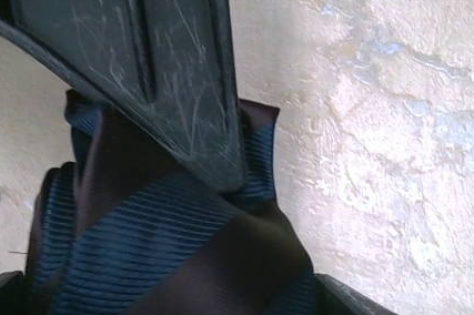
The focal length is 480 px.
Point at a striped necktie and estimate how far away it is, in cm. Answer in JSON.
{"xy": [171, 302], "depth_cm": 11.2}
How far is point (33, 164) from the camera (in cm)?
17.6
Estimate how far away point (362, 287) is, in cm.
16.0
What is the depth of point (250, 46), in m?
0.184
